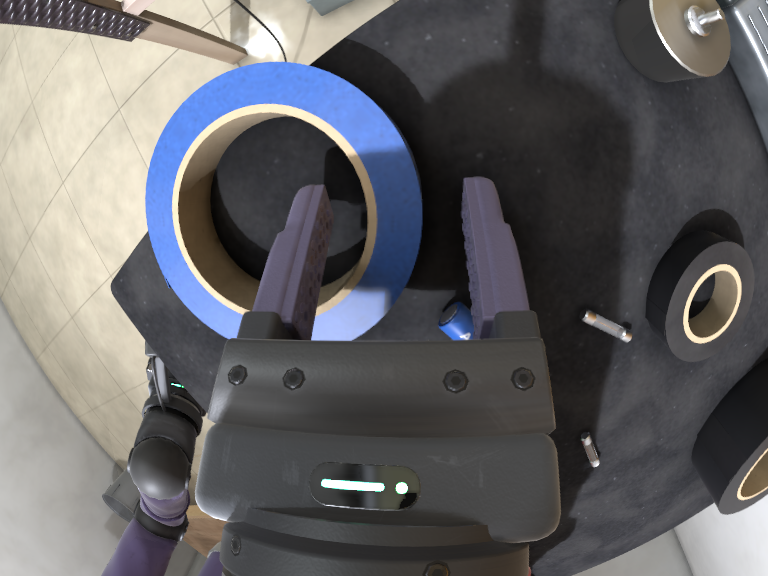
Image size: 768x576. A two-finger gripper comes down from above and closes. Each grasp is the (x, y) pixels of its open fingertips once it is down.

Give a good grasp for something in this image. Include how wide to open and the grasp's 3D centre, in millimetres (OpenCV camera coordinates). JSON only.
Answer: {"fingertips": [[654, 361], [733, 219]], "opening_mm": 84, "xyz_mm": [155, 2, 135]}

